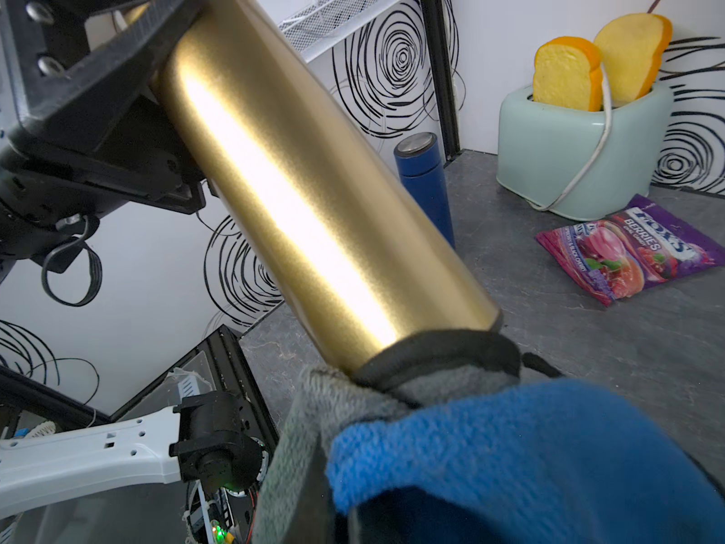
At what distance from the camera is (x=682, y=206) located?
496 mm

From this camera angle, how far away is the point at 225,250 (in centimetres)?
60.4

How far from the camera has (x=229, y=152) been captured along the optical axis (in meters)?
0.11

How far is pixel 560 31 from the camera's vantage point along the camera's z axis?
53.5 centimetres

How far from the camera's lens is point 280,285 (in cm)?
10.9

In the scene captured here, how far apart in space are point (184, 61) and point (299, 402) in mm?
121

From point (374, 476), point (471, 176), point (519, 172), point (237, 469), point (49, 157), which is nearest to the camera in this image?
point (374, 476)

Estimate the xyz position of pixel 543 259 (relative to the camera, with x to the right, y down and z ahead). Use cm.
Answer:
(28.9, -1.9, 51.3)

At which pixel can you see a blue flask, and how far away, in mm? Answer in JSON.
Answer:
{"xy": [425, 184], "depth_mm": 451}

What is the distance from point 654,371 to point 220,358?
66.6 centimetres

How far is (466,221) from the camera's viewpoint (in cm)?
63.0

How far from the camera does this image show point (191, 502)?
427 millimetres

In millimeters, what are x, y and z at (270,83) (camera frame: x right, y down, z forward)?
(-34, -63, 107)

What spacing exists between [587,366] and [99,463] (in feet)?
1.82

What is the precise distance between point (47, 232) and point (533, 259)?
0.58 meters

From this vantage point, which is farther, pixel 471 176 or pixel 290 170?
pixel 471 176

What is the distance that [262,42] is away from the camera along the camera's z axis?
11.1cm

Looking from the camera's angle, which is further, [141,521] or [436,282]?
[141,521]
